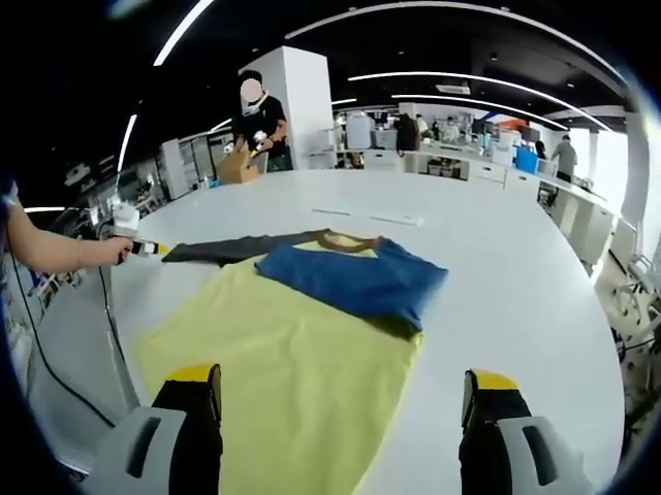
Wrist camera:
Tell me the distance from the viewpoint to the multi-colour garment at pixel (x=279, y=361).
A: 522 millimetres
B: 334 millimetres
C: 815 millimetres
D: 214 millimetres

D

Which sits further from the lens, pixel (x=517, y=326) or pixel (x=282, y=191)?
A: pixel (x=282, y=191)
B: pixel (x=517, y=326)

A

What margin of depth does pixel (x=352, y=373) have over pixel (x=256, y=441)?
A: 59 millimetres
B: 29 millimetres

A

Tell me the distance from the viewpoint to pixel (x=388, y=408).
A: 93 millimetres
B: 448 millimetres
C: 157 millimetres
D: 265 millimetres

C

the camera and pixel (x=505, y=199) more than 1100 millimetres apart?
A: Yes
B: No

B

